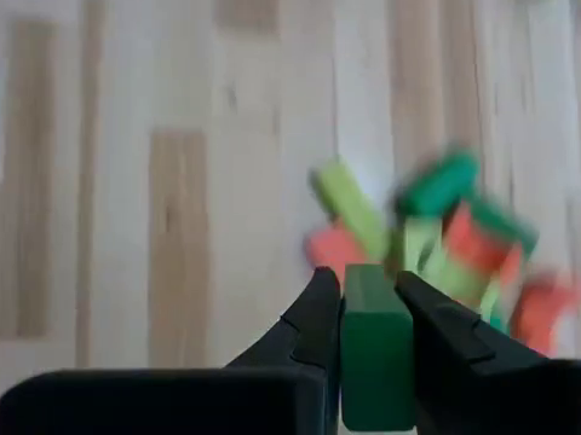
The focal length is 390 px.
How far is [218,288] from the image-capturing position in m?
0.277

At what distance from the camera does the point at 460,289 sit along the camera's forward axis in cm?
27.9

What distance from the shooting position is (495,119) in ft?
1.015

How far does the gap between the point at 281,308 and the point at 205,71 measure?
17.9 cm

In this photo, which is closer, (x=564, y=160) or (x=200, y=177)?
(x=200, y=177)

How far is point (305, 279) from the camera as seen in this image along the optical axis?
0.283 metres

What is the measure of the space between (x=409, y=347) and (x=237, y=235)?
0.701ft

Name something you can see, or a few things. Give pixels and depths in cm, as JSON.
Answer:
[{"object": "green rectangular wooden block", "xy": [374, 343], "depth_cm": 7.7}]

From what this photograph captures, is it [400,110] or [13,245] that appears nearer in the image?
[13,245]

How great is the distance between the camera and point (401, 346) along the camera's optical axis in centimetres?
7.8

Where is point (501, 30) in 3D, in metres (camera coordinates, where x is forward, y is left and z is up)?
(0.317, -0.182, 0.162)

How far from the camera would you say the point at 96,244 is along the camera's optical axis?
0.273 metres

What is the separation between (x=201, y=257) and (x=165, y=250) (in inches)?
0.96

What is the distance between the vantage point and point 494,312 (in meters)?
0.273

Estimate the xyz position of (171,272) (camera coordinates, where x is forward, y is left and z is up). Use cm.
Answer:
(27.6, 8.0, -3.7)

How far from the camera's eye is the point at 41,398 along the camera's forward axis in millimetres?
38

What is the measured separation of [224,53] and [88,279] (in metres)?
0.183

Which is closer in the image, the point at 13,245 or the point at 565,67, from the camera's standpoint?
the point at 13,245
